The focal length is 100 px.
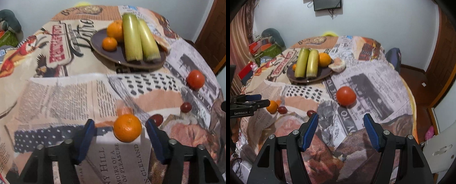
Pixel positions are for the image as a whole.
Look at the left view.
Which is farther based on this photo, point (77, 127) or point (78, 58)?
point (78, 58)

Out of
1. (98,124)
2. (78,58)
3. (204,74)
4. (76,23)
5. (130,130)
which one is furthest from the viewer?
(76,23)

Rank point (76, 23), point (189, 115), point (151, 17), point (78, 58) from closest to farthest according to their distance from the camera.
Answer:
point (189, 115), point (78, 58), point (76, 23), point (151, 17)

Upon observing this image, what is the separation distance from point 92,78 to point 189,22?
6.916 feet

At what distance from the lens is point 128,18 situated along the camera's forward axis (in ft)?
0.58

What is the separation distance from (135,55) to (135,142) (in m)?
0.15

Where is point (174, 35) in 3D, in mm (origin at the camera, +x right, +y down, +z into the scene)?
(256, -243, 340)

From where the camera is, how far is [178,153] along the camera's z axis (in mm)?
52

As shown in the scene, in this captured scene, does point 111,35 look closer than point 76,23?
Yes

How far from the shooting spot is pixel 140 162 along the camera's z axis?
112 mm

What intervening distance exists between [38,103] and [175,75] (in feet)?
0.98

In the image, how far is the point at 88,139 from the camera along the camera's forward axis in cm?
9.0

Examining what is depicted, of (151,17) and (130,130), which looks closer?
(130,130)

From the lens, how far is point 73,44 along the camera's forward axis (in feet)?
0.78

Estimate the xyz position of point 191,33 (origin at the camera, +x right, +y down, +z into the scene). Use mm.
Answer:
(1534, -1200, 1372)

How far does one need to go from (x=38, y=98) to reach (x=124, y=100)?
15.3 centimetres

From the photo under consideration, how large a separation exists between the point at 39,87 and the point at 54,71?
4.6 centimetres

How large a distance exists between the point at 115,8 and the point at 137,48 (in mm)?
467

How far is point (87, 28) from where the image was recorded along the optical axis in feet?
1.06

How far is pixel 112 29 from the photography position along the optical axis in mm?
215

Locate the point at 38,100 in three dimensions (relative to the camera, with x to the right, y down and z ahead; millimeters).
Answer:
(-133, 13, 149)

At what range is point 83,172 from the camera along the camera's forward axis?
0.10 meters

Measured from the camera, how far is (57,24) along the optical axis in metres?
0.31
